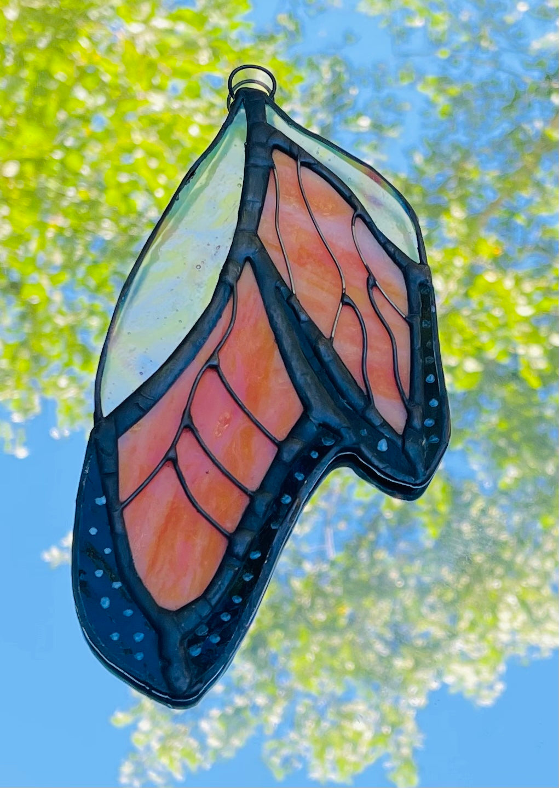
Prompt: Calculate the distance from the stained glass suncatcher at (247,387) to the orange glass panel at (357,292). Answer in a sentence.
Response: In the real scene, the stained glass suncatcher at (247,387) and the orange glass panel at (357,292) are separated by 4.0 cm, point to point.

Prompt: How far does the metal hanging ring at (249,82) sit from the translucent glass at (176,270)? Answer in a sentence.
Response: The direct distance between the translucent glass at (176,270) and the metal hanging ring at (249,82) works out to 6.4 cm.

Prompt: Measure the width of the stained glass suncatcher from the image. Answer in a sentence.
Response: The span of the stained glass suncatcher from edge to edge is 8.0 cm.

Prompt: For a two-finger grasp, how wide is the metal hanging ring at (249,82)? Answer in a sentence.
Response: In reality, the metal hanging ring at (249,82) is 1.1 cm wide.

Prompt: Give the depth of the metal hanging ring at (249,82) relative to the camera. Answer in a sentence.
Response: The depth of the metal hanging ring at (249,82) is 29.9 cm.

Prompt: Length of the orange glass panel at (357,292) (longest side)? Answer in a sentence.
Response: The length of the orange glass panel at (357,292) is about 6.8 cm.

